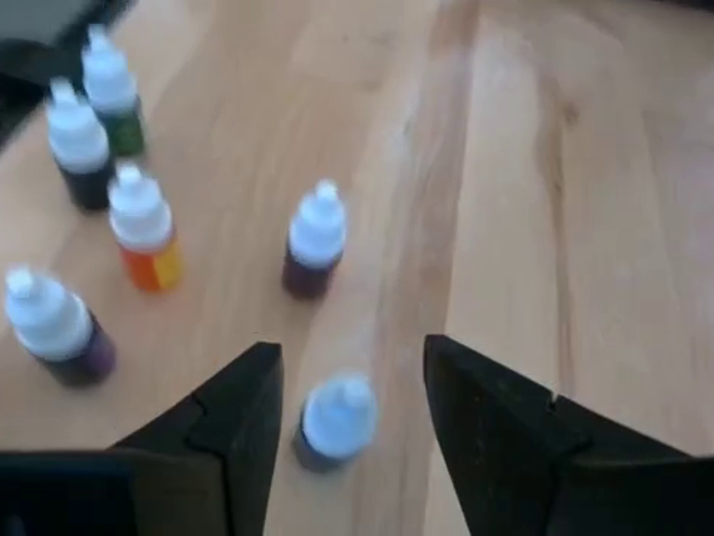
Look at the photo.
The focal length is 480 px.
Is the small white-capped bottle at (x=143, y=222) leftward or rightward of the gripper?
Left
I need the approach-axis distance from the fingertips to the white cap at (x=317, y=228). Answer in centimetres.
Around 4.1 centimetres
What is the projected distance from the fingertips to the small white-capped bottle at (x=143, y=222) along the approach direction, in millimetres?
Around 39 millimetres
